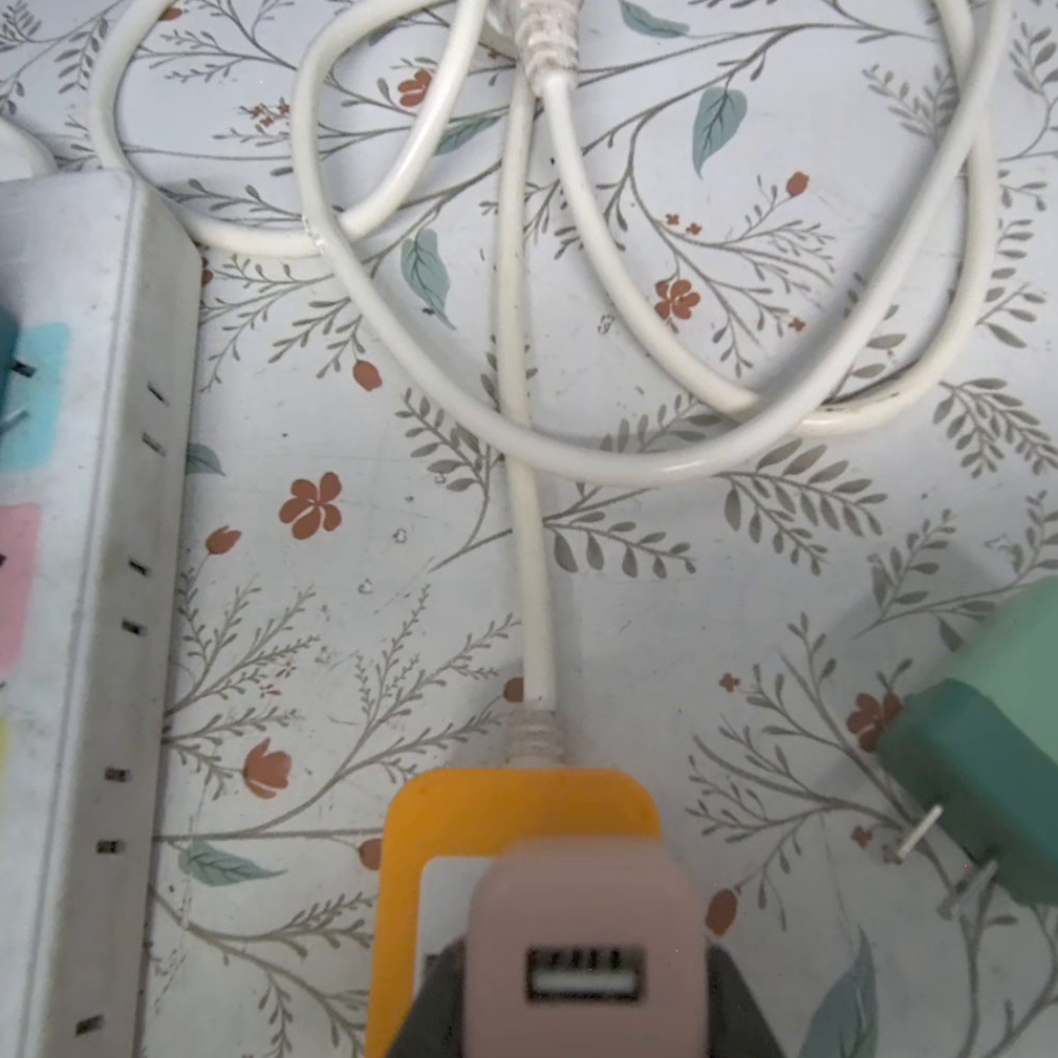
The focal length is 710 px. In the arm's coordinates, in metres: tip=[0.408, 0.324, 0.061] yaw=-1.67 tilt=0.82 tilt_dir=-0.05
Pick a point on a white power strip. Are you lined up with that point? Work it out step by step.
White power strip: pixel (21, 929)
Going straight down, the gripper lands at: (598, 991)
Error right in the image ≈ -0.102 m
Error up in the image ≈ 0.005 m
Image right, in the arm's axes = (cos(yaw), sin(yaw)) = (cos(-1.67), sin(-1.67)) = (-0.099, -0.995)
Image up, in the arm's axes = (-sin(yaw), cos(yaw)) = (0.995, -0.099)
Move = error right × image right + error up × image up = -0.102 × (-0.099, -0.995) + 0.005 × (0.995, -0.099) = (0.015, 0.101) m
Goal = tip + move = (0.408, 0.324) + (0.015, 0.101) = (0.423, 0.425) m
Distance to move = √(0.015² + 0.101²) = 0.102 m
Lined up (within 0.02 m)? 0.102 ≥ 0.02, so no
